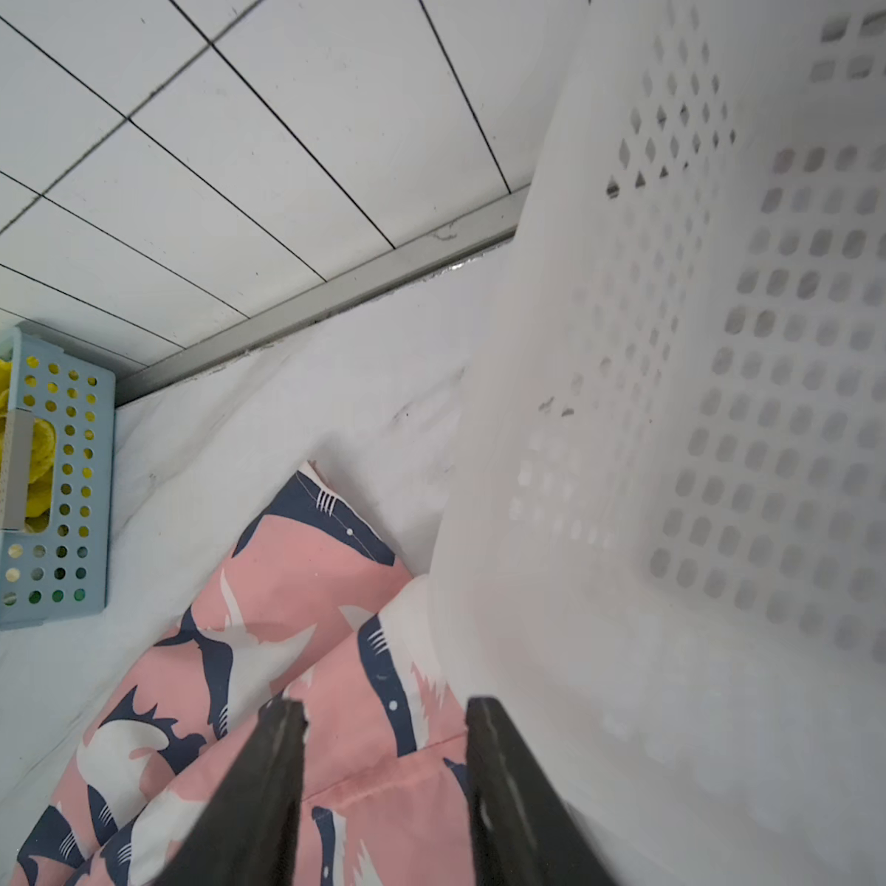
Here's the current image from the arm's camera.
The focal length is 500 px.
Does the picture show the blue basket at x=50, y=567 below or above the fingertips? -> above
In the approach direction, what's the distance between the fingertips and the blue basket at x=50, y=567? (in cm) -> 21 centimetres
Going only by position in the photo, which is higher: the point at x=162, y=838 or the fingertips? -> the fingertips
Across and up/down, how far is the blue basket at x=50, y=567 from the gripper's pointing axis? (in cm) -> left 24 centimetres and down 14 centimetres
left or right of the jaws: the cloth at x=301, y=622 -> left
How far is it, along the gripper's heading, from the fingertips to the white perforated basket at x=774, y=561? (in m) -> 0.08 metres
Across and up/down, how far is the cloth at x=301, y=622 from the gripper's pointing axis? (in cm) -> left 5 centimetres and down 13 centimetres
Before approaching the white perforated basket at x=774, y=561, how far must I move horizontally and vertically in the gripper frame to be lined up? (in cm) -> right 14 centimetres and down 3 centimetres
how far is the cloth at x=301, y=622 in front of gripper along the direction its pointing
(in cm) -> 15 centimetres
